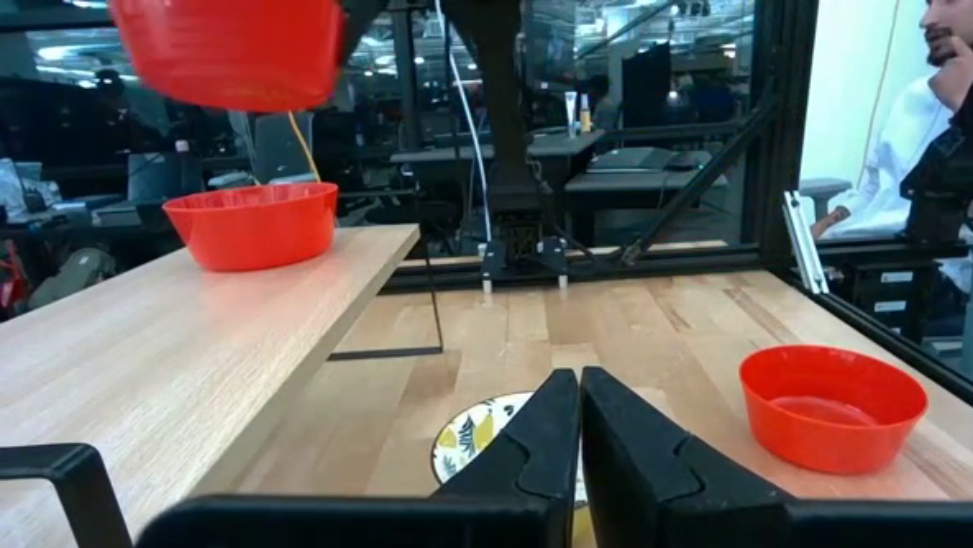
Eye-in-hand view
To center on the plain red mini bowl @ <837, 404>, the arm must translate right.
The separation between the fingertips and the glossy red mini bowl @ <253, 228> measures 33.0 cm.
Depth-wise, along the approach, the plain red mini bowl @ <837, 404> lies in front of the fingers by 27.6 cm.
The gripper's vertical error to the plain red mini bowl @ <837, 404>, expressed in its own frame, is 16.9 cm down.
